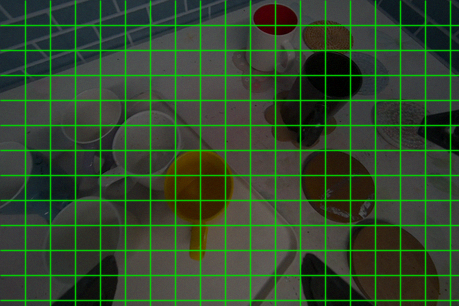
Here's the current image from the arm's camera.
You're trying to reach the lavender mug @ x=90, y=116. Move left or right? left
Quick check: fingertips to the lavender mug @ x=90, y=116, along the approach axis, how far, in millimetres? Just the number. 248
